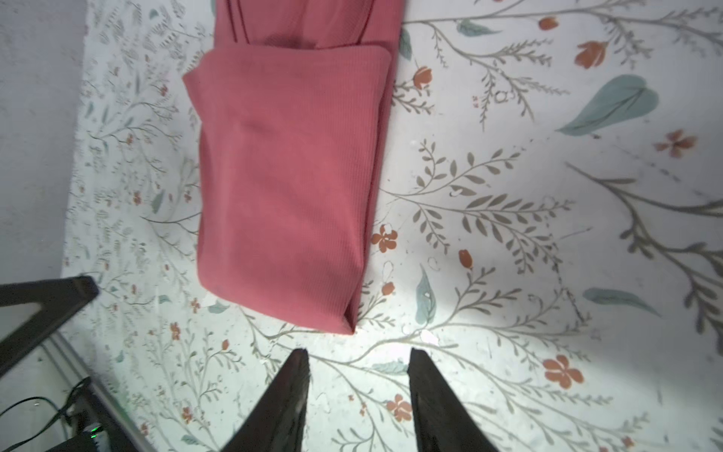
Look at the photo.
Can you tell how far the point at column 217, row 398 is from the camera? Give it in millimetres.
about 231 mm
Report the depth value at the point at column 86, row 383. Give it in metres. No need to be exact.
about 0.35 m
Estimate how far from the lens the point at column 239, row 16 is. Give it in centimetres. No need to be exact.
about 21 cm
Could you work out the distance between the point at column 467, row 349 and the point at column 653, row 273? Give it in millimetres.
about 84 mm
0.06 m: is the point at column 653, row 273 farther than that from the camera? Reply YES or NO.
YES
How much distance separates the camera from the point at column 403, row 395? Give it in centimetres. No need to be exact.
about 15 cm
